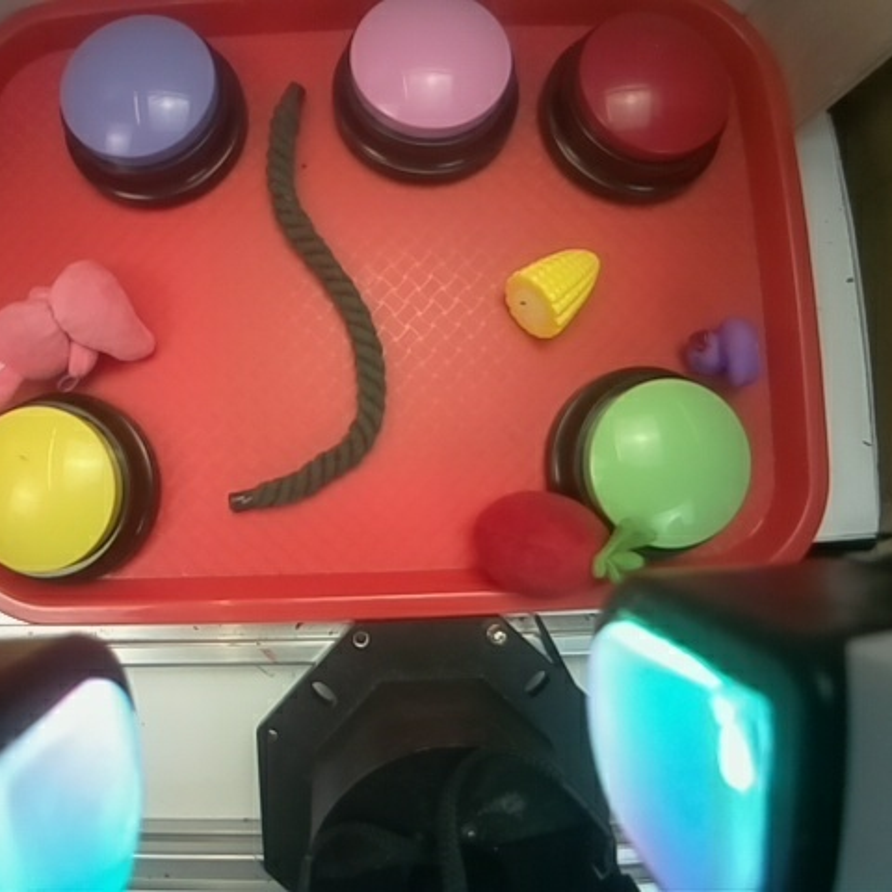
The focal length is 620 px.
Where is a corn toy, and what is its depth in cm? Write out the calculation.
Position in the image: (550, 290)
Opposite edges: (516, 323), (588, 251)
Size in the image = √((588 − 516)² + (323 − 251)²) = 102 px
Real size ≈ 4.4 cm
Depth = focal length × real size ÷ size in the image = 620 × 4.4 ÷ 102 = 26.7 cm
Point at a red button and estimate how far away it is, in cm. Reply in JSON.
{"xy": [653, 88], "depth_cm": 25.3}
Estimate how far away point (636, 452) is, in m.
0.251
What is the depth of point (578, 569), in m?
0.239
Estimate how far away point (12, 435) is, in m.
0.259
